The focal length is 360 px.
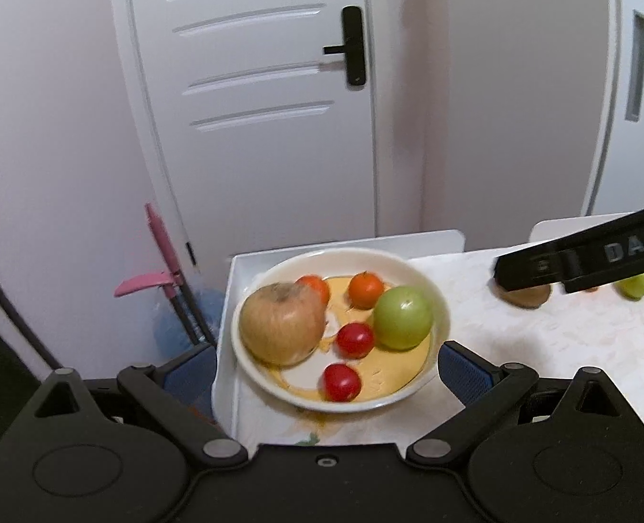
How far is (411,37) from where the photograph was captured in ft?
3.254

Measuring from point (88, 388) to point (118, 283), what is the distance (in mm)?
976

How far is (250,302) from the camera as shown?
0.944 ft

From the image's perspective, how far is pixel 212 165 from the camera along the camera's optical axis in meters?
1.202

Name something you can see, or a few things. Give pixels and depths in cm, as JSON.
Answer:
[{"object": "white panelled door", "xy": [256, 93], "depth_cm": 107.4}, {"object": "black lever handle", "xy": [349, 47], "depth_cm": 99.4}, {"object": "pink-handled broom", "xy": [163, 242], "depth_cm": 47.4}]

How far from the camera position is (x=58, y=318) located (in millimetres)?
606

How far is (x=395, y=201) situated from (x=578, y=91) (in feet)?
3.113

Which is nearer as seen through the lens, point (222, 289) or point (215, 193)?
point (215, 193)

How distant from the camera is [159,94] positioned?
1.024 metres

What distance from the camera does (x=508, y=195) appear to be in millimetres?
744

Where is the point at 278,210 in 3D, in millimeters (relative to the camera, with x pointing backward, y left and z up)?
(-1341, 165, 195)

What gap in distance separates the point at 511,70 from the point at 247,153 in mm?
889

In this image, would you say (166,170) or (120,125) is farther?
(166,170)

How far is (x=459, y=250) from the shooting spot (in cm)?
41.9

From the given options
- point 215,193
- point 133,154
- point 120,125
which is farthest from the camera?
point 215,193

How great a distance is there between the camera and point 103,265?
834 mm

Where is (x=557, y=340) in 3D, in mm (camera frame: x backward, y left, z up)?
(-298, -239, -80)

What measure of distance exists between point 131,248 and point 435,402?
1.029 metres
